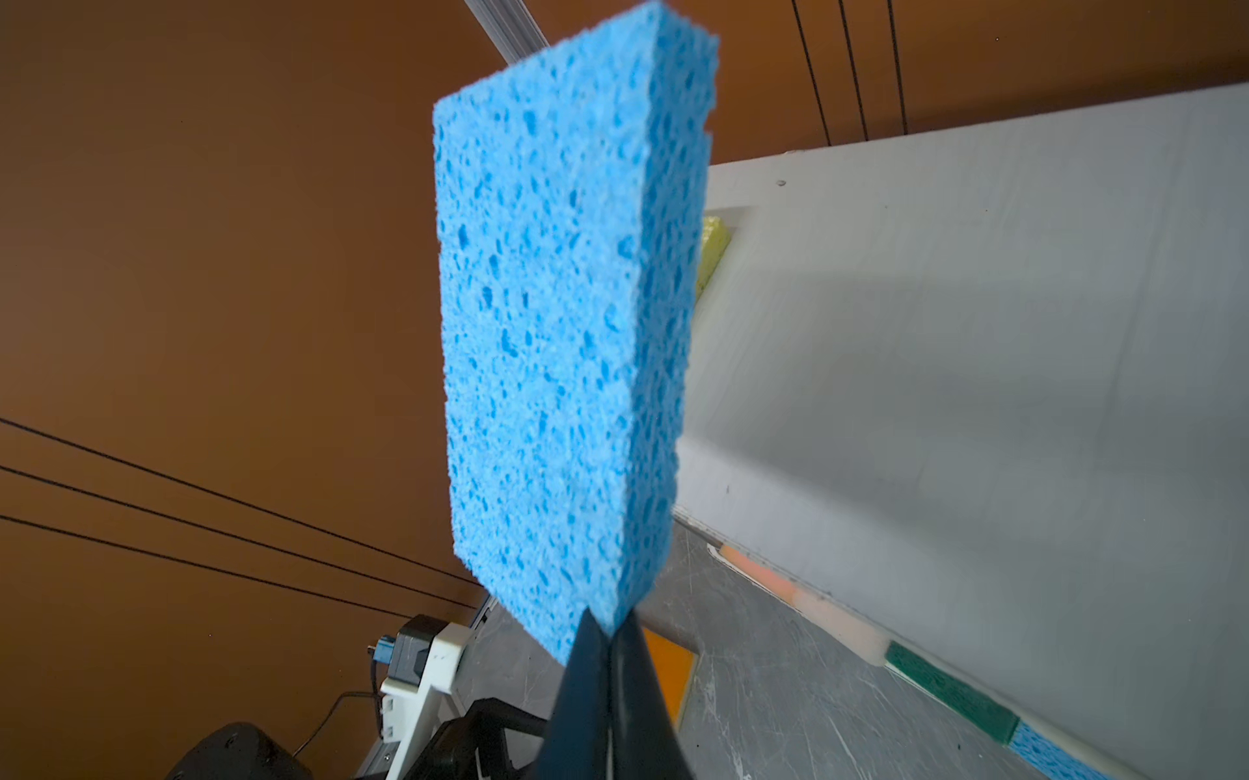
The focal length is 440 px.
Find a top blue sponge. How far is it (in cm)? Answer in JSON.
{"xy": [570, 144], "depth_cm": 7.3}
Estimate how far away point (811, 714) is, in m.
0.394
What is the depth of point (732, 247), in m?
0.240
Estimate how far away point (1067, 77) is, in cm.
33.0
